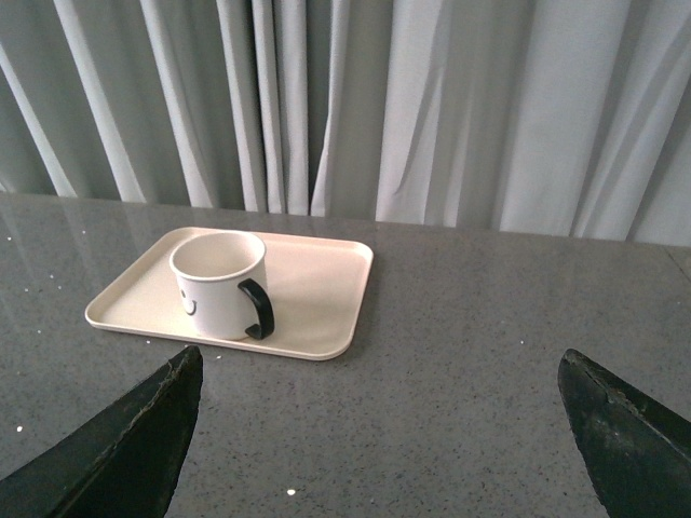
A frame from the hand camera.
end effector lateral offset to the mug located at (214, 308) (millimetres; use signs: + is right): -138
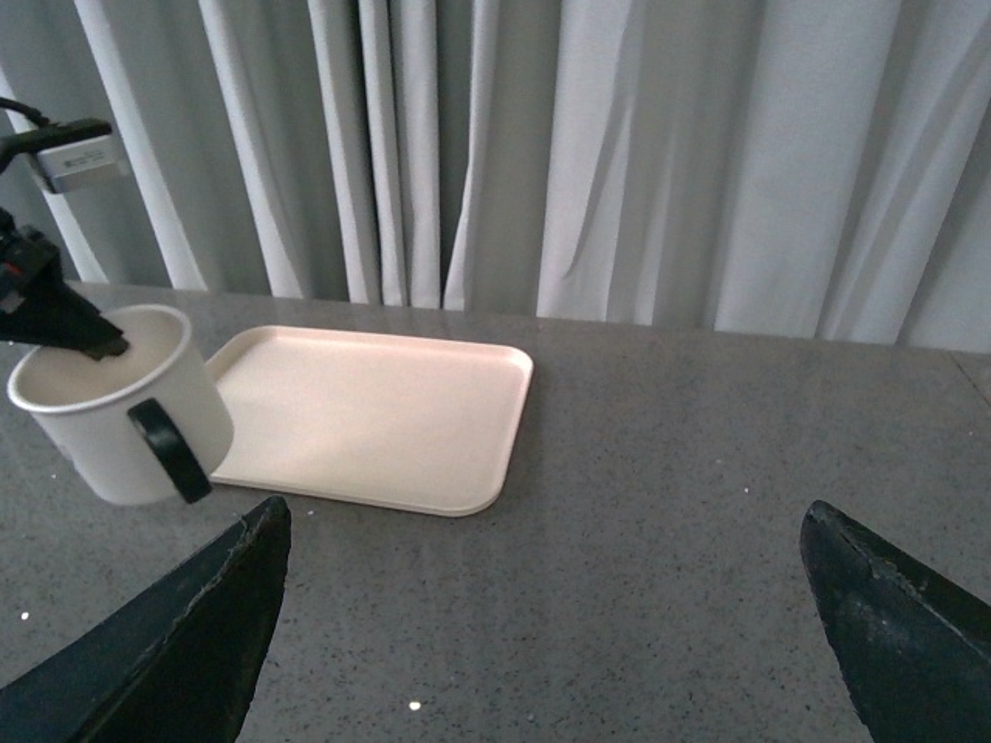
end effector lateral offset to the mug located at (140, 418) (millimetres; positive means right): -195
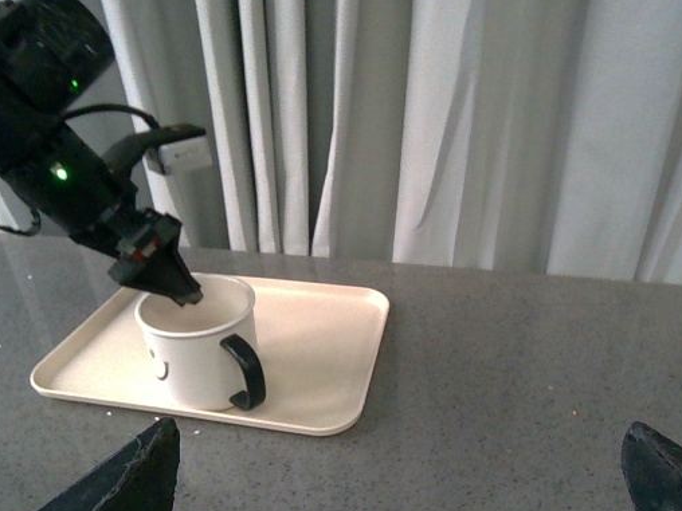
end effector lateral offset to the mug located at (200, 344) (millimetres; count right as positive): -127
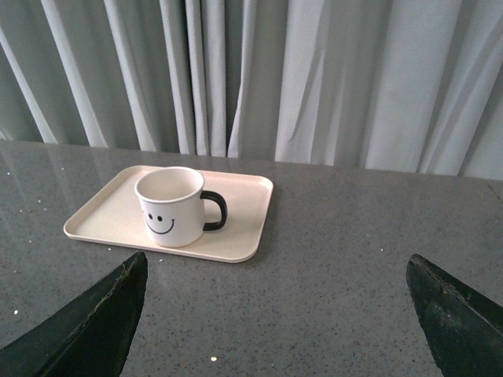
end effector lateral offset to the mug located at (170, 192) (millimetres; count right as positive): -136
